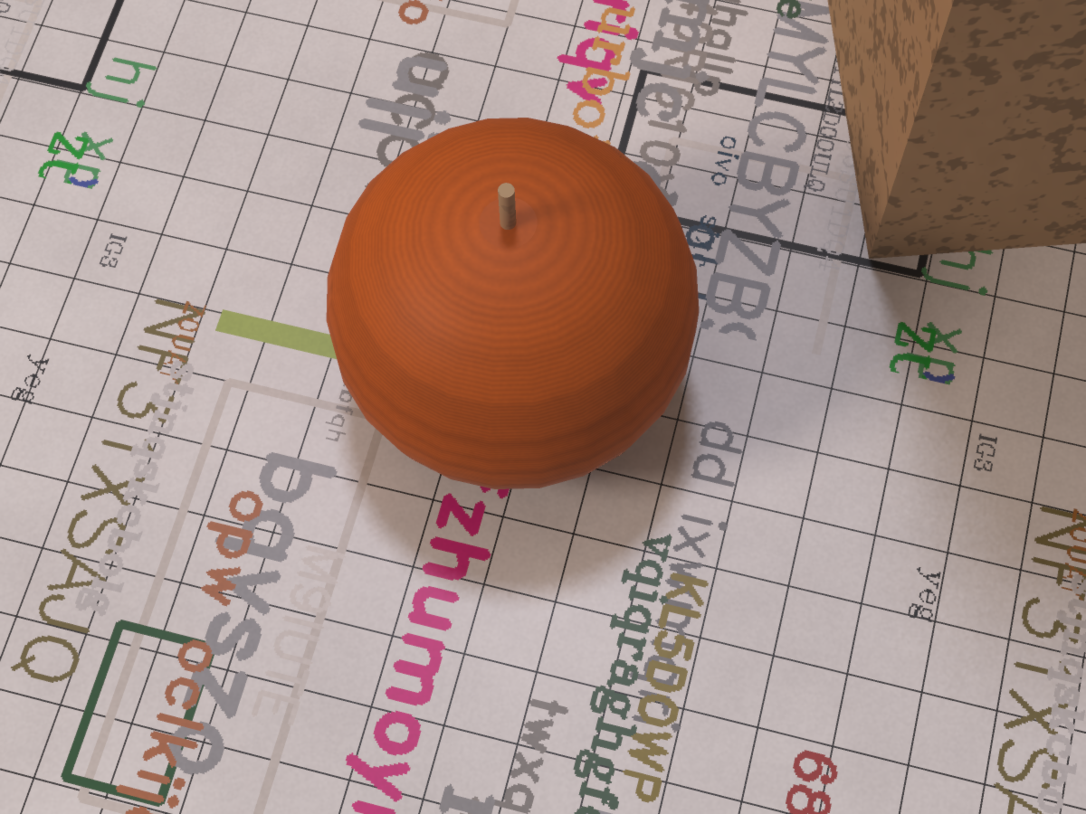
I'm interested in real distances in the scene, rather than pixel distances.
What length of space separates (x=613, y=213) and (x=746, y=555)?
0.07m

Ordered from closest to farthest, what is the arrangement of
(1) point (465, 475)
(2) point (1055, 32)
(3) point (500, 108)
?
1. (2) point (1055, 32)
2. (1) point (465, 475)
3. (3) point (500, 108)

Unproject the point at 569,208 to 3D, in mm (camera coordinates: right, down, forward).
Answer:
(4, -31, 289)

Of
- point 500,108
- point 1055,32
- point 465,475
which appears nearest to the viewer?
point 1055,32

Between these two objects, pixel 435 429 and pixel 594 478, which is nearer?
pixel 435 429

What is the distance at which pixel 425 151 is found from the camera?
300mm

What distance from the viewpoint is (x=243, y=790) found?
311 millimetres

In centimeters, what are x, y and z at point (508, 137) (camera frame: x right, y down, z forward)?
(-0.6, -4.3, 29.7)

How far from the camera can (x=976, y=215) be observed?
335 mm

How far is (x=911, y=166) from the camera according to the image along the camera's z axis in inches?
12.47

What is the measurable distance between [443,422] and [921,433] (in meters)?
0.09

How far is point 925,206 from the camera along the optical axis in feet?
1.08

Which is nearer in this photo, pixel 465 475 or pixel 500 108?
pixel 465 475

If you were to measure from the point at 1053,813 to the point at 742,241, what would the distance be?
117 millimetres

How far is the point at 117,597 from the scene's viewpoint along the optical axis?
32.4 cm

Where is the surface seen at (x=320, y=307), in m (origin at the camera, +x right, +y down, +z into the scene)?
(-0.041, -0.019, 0.345)

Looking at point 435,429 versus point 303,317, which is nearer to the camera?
point 435,429

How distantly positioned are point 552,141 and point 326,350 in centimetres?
6.9

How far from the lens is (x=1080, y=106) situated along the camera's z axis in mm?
302

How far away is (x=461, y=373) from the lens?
0.29m

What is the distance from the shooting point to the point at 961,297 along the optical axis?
0.34 meters

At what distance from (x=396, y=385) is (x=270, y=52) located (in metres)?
0.10
